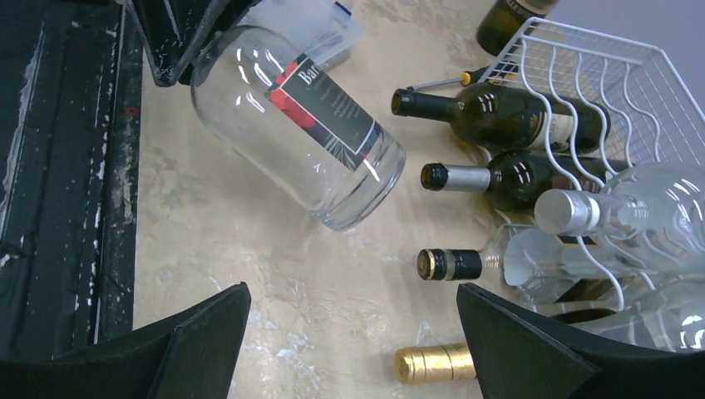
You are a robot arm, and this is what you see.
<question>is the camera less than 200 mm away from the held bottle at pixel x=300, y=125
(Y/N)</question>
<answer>N</answer>
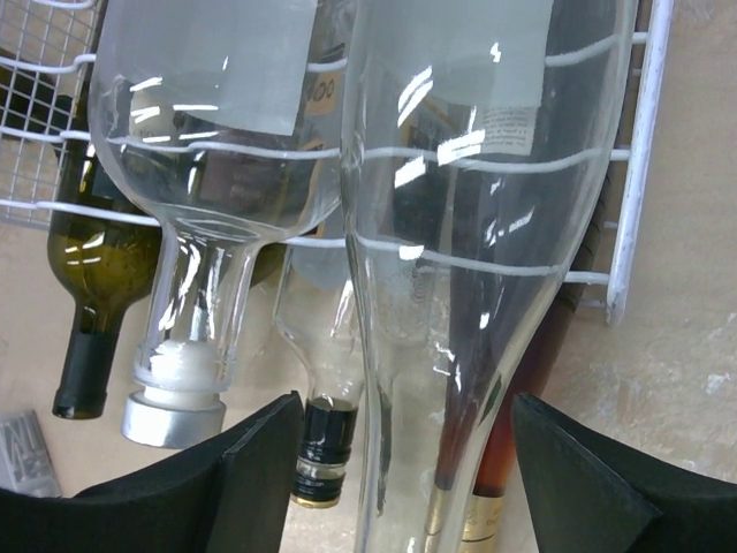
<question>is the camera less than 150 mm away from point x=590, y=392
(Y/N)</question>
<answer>N</answer>
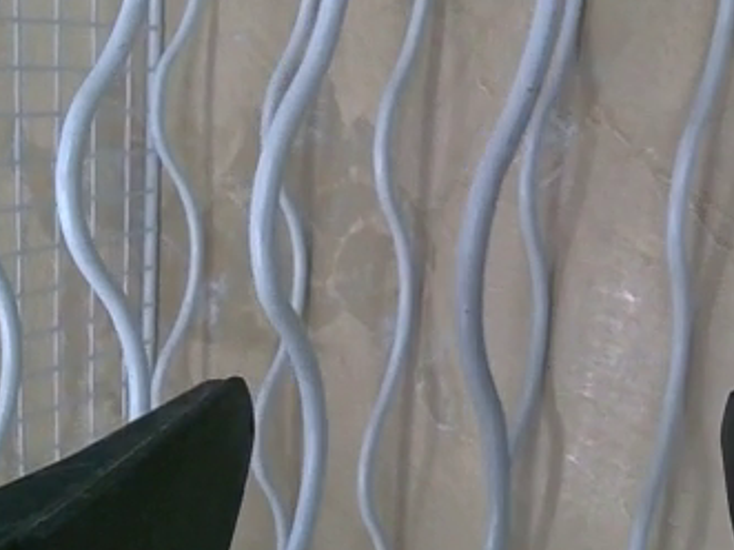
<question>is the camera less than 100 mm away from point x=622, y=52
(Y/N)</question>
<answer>N</answer>
